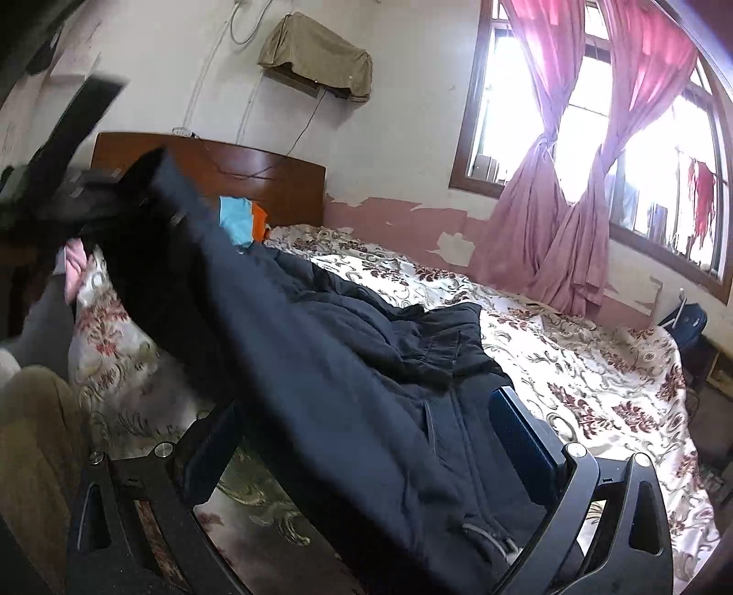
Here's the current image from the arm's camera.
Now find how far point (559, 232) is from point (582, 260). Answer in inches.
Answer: Somewhere around 6.8 inches.
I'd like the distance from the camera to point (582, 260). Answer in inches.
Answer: 39.8 inches.
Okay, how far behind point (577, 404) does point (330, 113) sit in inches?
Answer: The gap is 45.7 inches.
